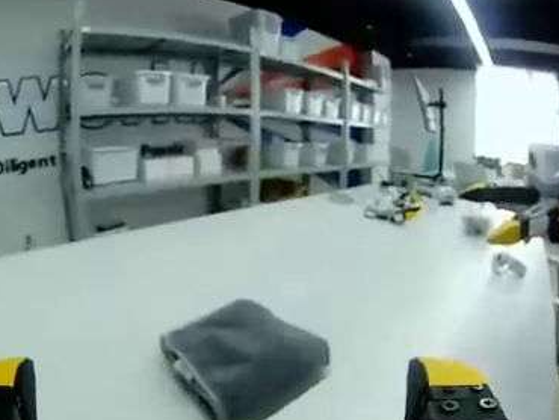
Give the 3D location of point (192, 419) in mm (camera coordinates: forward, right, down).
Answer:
(313, -93, 250)

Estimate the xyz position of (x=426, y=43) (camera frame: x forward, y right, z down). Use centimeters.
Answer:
(433.8, 253.2, -267.6)

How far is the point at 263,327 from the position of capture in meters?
0.429

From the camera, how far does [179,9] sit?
2.581 meters

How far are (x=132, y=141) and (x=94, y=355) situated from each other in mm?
2492

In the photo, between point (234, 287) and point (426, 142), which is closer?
point (234, 287)

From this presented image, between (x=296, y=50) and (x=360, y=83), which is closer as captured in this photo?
(x=296, y=50)

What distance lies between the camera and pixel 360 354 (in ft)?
1.516

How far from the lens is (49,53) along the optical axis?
1811 millimetres

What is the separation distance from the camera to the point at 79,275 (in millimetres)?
634

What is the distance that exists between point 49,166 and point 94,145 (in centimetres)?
42.4

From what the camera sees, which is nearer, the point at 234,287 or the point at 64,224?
the point at 234,287

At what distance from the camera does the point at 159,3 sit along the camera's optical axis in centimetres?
242.0

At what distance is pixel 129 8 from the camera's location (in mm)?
2221

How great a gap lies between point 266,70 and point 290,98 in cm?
55.6

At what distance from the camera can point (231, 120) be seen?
3.291m

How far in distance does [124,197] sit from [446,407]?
2793 millimetres
